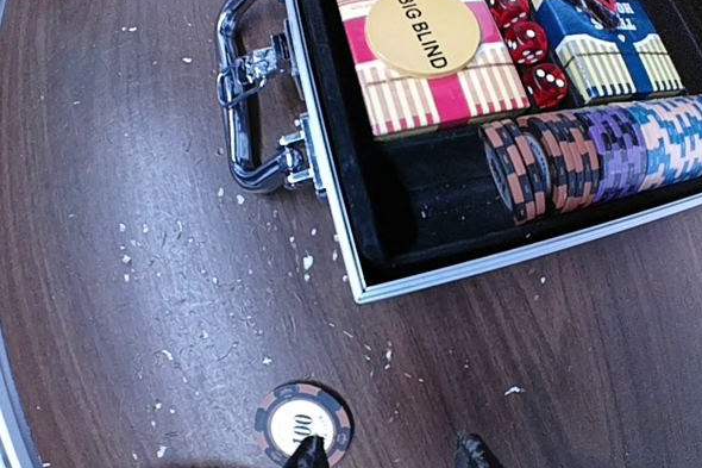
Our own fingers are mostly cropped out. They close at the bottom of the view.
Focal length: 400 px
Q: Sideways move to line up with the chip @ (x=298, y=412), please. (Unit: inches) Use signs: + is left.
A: 1.5
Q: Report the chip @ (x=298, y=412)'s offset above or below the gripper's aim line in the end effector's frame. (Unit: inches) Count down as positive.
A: 1.5
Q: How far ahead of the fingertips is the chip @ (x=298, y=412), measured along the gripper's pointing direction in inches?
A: 1.9
